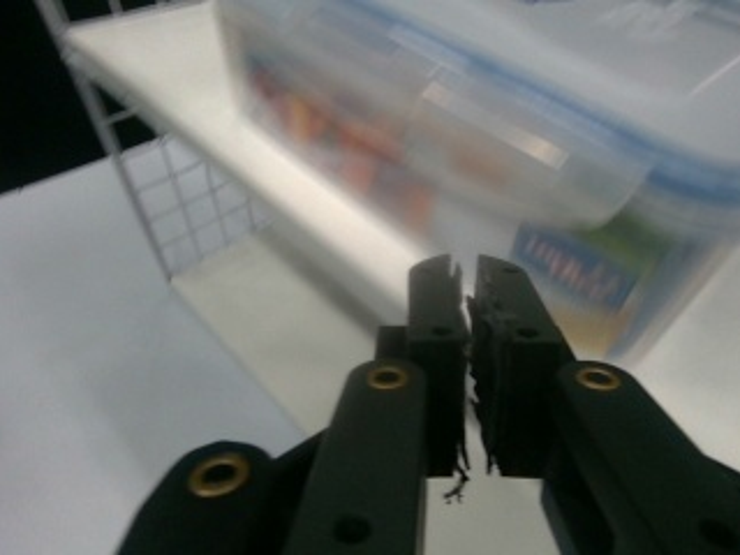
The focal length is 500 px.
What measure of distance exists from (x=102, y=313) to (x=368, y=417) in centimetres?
39.3

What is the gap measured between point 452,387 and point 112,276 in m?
0.411

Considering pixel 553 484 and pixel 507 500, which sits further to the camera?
pixel 507 500

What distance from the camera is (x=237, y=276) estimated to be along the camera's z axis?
1.336 feet

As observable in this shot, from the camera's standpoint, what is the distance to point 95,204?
48.6 cm

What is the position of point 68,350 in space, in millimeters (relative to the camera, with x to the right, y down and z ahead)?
(-214, 52, 377)

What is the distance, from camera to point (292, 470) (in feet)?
0.208

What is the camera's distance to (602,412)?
60mm

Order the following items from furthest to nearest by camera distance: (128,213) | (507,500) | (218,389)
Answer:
(128,213) > (218,389) > (507,500)

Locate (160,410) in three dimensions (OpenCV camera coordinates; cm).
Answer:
(-13.7, 8.8, 34.5)

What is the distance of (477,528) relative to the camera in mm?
279

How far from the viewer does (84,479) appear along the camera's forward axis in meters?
0.315

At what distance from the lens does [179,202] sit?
0.490 m

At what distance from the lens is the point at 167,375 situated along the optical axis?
36.3 cm

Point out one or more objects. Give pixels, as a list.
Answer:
- box (570,126)

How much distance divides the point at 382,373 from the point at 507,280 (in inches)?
1.38

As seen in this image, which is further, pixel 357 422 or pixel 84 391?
pixel 84 391

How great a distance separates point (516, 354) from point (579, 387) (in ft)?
0.035
